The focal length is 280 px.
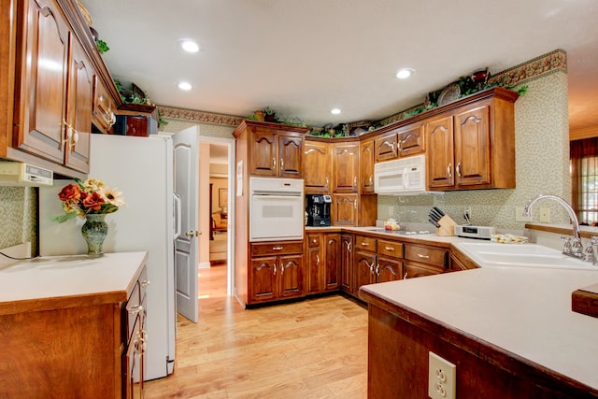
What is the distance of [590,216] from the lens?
4488 mm

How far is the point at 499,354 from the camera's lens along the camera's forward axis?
521 millimetres

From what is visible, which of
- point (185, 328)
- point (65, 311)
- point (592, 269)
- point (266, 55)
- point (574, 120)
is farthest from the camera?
point (574, 120)

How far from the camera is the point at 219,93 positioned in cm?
305

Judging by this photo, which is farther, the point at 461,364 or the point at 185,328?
the point at 185,328

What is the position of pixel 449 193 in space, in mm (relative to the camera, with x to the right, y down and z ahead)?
(1626, -60, 3031)

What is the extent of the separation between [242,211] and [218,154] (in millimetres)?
4003

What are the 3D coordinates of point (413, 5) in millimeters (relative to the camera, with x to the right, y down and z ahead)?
(690, -1172, 1696)

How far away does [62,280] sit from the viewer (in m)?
1.10

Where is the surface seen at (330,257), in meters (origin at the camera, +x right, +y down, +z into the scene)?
(0.41, 0.75, 3.66)

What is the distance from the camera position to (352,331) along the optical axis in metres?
2.67

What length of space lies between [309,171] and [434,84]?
5.80ft

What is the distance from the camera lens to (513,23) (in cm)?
187

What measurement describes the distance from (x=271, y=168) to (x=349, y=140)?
4.19ft

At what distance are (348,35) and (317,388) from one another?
243 cm

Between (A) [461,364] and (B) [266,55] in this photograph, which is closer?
(A) [461,364]

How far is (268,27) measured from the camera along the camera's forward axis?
6.36 feet

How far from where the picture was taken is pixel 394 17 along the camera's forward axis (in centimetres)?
181

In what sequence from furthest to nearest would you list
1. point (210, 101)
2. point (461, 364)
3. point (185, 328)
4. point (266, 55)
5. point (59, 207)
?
point (210, 101)
point (185, 328)
point (266, 55)
point (59, 207)
point (461, 364)

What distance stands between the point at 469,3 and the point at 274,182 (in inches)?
90.3

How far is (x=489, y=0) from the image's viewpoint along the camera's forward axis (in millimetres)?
1651

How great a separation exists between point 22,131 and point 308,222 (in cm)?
324

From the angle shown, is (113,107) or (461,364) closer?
(461,364)
